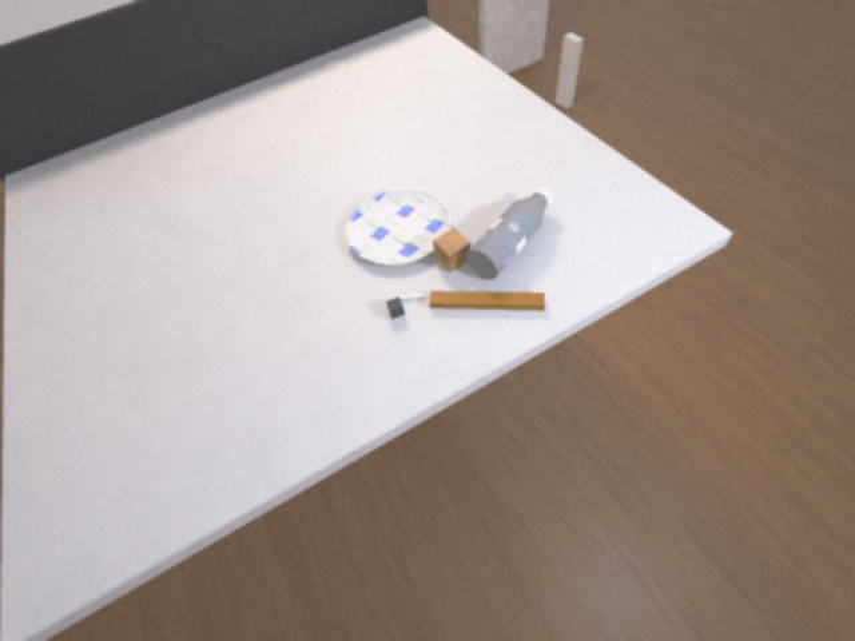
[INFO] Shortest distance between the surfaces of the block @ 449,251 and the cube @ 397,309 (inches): 3
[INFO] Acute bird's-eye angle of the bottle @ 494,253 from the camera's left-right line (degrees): 51
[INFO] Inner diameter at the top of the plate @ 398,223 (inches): 6
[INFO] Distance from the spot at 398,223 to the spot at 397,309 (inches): 7
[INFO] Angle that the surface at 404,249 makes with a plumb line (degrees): 89
